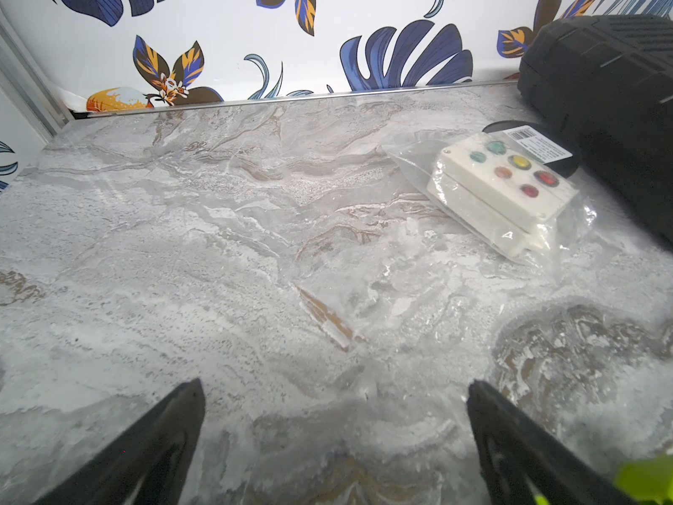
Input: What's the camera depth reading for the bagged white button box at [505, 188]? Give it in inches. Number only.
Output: 7.5
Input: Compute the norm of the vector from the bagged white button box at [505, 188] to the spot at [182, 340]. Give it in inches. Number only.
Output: 8.9
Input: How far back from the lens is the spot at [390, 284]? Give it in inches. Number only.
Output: 7.6
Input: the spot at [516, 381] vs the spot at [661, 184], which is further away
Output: spot at [661, 184]
